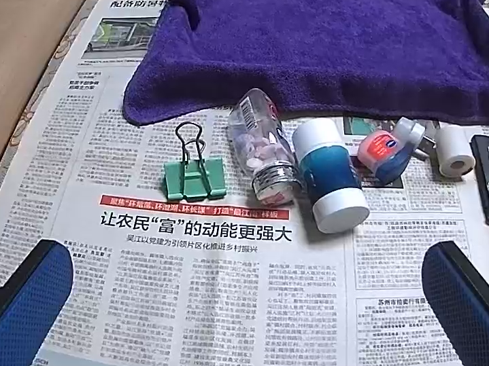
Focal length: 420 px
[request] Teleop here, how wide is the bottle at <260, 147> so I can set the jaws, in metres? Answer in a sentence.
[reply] The breadth of the bottle at <260, 147> is about 0.038 m.
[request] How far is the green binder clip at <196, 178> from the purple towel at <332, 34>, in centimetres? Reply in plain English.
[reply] Straight-line distance, the green binder clip at <196, 178> to the purple towel at <332, 34>: 21.3 cm.
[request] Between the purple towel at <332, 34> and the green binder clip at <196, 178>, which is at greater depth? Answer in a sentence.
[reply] Ranking the purple towel at <332, 34> and the green binder clip at <196, 178> by depth, the farther comes out as the purple towel.
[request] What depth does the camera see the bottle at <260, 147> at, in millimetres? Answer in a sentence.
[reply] Measured from the camera, the bottle at <260, 147> is 281 mm away.
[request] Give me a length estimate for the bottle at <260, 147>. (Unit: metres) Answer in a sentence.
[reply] Judging from the image, the bottle at <260, 147> is about 0.082 m long.
